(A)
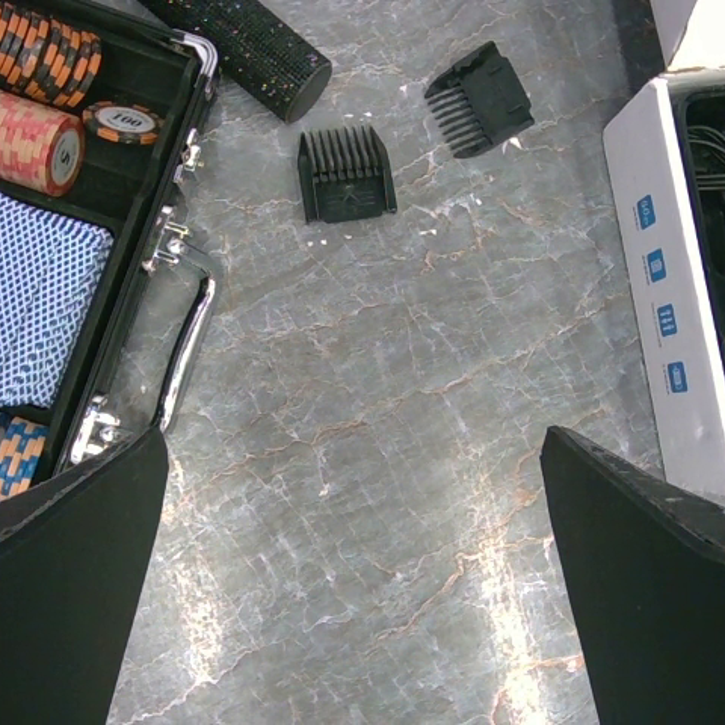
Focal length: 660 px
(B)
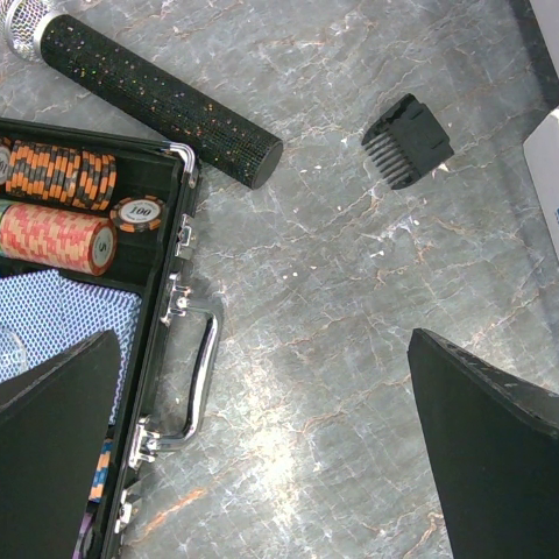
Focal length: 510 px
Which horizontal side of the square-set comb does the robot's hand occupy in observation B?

left

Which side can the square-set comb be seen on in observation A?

right

